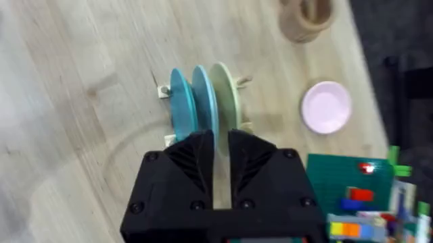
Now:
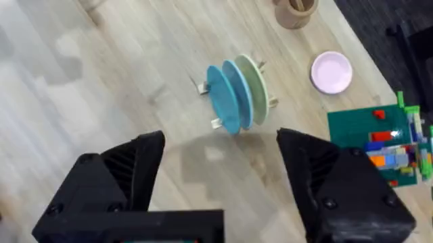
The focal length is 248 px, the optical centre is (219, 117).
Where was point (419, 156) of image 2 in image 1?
[400, 237]
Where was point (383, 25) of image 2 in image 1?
[383, 54]
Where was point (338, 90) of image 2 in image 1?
[328, 130]
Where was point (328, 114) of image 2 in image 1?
[308, 155]
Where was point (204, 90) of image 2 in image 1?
[164, 95]
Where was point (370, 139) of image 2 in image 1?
[347, 195]
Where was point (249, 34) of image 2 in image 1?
[240, 35]
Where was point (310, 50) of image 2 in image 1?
[309, 73]
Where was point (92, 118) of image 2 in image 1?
[4, 96]
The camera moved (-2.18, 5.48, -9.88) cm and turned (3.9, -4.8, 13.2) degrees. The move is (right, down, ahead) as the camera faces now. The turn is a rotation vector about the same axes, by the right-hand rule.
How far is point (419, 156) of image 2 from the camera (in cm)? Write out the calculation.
Match in image 1: (400, 237)
Lens distortion: small
With the camera's turn undone = (400, 237) rotated by (-3.9, 4.8, -13.2) degrees = (468, 216)
Shift in y = 216 - 156 = 60 px
Pixels from centre = 216 - 117 = 99 px
Depth = (focal length * move down - pixels from centre * move ahead) / shift = (248 * 5.48 - 99 * (-9.88)) / 60 = (1359.04 - (-978.12)) / 60 = 2337.16 / 60 = 39.0 cm
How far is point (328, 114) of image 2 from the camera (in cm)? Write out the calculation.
Match in image 1: (308, 155)
Lens distortion: small
With the camera's turn undone = (308, 155) rotated by (-3.9, 4.8, -13.2) degrees = (342, 149)
Shift in y = 149 - 114 = 35 px
Pixels from centre = 149 - 117 = 32 px
Depth = (focal length * move down - pixels from centre * move ahead) / shift = (248 * 5.48 - 32 * (-9.88)) / 35 = (1359.04 - (-316.16)) / 35 = 1675.2 / 35 = 47.9 cm
